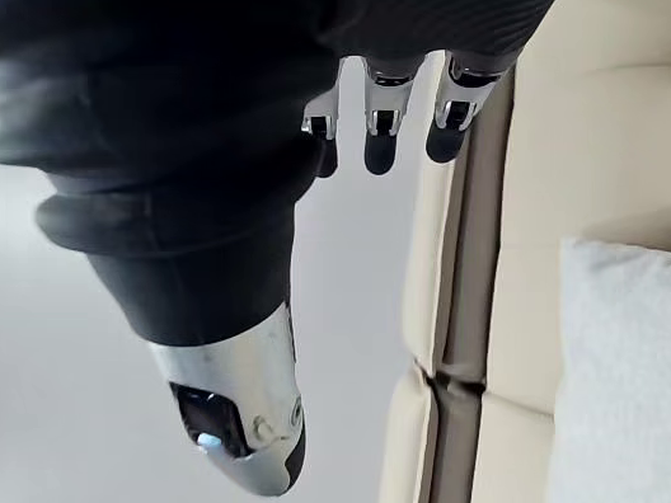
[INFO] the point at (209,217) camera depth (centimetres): 5
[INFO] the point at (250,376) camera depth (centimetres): 7
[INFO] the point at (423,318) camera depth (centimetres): 65
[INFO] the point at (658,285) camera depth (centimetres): 38
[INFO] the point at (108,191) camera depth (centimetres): 5
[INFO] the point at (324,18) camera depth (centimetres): 5
